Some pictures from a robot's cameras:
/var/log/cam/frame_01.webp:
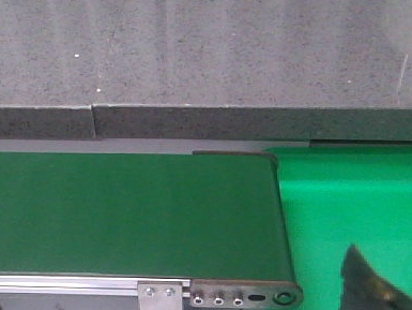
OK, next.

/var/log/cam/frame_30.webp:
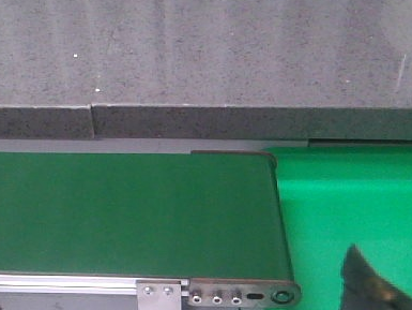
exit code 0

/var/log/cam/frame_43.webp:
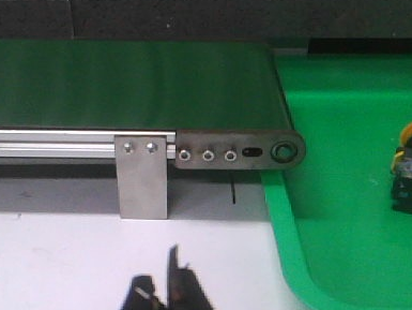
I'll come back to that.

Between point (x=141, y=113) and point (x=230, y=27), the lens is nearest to point (x=141, y=113).
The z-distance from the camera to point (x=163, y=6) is 19 in.
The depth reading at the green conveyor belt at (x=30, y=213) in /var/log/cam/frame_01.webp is 17 in.
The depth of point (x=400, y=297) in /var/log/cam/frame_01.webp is 4 in.
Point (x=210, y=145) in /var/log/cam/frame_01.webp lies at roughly 22 in from the camera.
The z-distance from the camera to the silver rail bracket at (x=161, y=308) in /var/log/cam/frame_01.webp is 16 in.
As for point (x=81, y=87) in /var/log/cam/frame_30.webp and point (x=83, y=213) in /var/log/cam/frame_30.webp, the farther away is point (x=81, y=87) in /var/log/cam/frame_30.webp.
